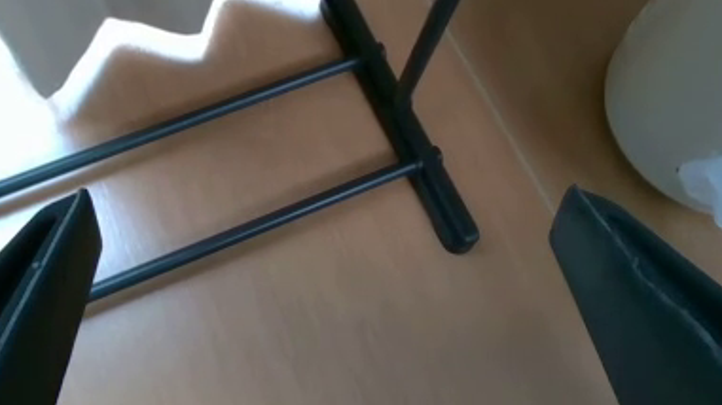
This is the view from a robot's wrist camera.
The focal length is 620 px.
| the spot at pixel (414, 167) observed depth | 800 millimetres |
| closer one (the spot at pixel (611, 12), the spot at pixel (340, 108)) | The spot at pixel (340, 108) |
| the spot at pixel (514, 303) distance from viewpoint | 783 millimetres |
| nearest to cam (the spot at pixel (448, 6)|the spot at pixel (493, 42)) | The spot at pixel (448, 6) |
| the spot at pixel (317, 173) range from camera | 799 millimetres |
